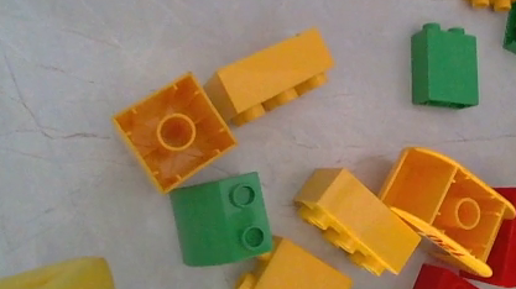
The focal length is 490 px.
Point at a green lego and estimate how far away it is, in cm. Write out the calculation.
Location: (443, 54)
Opposite edges: (444, 31), (444, 106)
Apparent span = 106 − 31 = 75 px
Real span ≈ 4.0 cm
Distance from the camera = focal length × real span ÷ apparent span = 490 × 4.0 ÷ 75 = 26.1 cm
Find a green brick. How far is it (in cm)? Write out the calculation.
Location: (220, 215)
Opposite edges: (213, 182), (230, 262)
Apparent span = √((230 − 213)² + (262 − 182)²) = 82 px
Real span ≈ 3.0 cm
Distance from the camera = focal length × real span ÷ apparent span = 490 × 3.0 ÷ 82 = 17.9 cm
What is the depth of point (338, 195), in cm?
19.7
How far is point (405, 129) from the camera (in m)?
0.252
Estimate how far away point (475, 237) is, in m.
0.214
